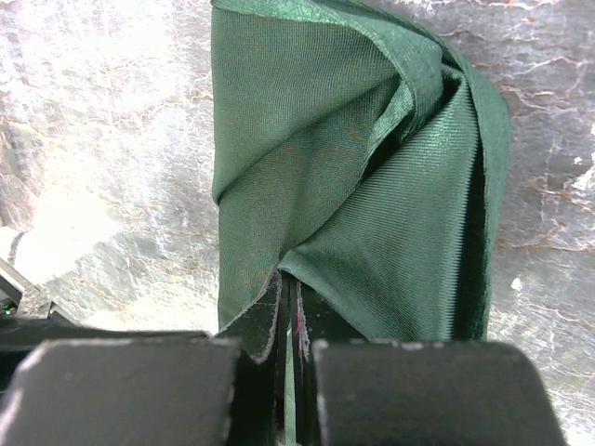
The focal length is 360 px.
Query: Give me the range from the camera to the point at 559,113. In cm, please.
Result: 9 cm
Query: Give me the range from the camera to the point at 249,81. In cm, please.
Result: 13 cm
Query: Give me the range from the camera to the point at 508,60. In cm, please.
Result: 9 cm
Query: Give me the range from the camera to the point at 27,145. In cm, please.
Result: 25 cm
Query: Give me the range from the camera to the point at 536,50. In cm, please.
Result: 9 cm
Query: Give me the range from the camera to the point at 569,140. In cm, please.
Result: 9 cm
